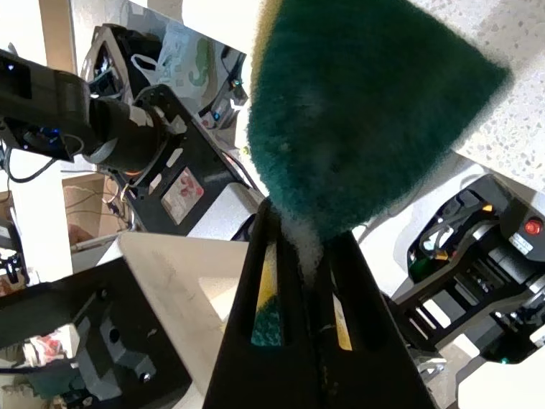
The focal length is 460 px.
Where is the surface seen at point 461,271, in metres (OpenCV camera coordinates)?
(0.392, 0.140, 0.976)

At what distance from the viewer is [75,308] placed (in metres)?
0.27

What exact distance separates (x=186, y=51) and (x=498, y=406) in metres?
1.65

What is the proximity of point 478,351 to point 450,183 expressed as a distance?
1.347ft

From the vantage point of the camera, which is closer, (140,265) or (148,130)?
(140,265)

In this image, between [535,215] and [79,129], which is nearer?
[79,129]

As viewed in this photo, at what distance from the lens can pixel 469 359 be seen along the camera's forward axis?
1067mm

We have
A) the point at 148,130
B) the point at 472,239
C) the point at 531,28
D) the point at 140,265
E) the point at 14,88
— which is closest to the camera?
the point at 531,28

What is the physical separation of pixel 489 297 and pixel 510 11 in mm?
793

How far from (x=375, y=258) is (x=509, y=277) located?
1.044ft

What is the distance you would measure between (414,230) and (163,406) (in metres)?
0.92

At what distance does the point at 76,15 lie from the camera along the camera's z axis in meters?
2.94

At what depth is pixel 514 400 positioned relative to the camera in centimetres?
95.6

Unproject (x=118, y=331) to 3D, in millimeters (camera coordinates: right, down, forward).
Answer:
(-87, 71, 254)

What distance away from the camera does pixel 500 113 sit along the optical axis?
265 mm

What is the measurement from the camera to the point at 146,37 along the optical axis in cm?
223.9

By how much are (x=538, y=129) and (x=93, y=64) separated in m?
2.42

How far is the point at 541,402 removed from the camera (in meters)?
0.91

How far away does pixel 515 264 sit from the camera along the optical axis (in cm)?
93.1

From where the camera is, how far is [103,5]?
2.67 m

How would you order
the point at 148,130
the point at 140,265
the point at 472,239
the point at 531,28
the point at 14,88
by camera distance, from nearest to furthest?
1. the point at 531,28
2. the point at 140,265
3. the point at 14,88
4. the point at 148,130
5. the point at 472,239

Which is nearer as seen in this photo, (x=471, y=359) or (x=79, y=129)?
(x=79, y=129)

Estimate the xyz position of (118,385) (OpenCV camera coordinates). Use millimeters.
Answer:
(-84, 99, 245)
